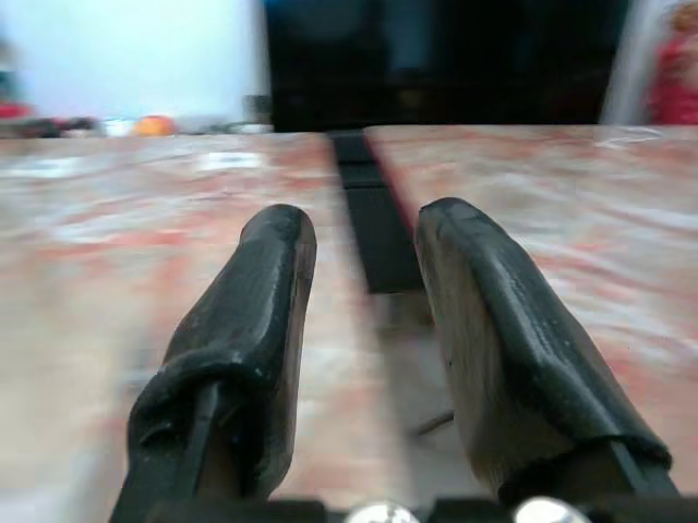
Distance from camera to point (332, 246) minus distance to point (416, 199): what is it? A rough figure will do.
-80 mm.
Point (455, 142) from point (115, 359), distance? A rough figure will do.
708 mm.
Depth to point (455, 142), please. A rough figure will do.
822 mm.
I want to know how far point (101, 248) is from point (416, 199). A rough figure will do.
332 mm.
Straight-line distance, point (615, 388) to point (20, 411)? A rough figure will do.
289 mm.
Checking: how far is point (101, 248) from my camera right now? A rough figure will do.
419 mm.
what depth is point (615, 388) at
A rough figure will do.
65 mm.
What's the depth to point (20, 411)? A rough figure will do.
240 mm.
